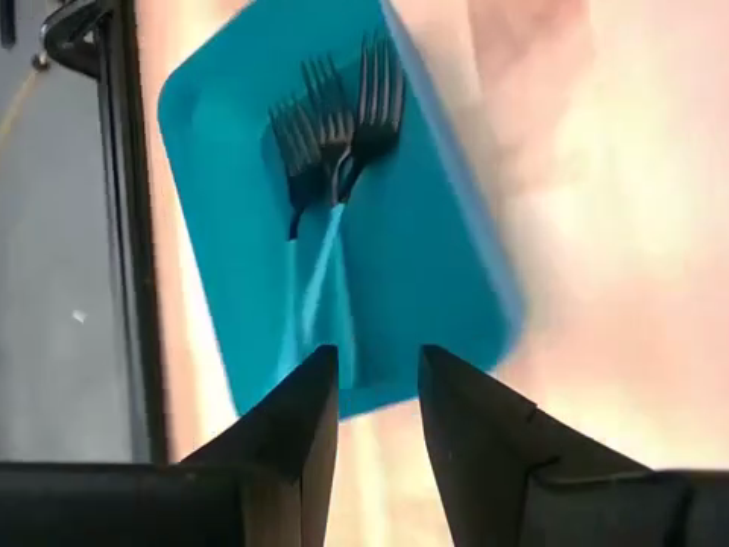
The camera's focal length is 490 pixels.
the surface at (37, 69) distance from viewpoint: 209.3 centimeters
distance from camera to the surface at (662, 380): 19.4 centimeters
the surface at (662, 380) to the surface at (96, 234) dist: 199.4 centimeters
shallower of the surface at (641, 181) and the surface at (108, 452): the surface at (641, 181)
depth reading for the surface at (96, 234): 181.6 centimeters
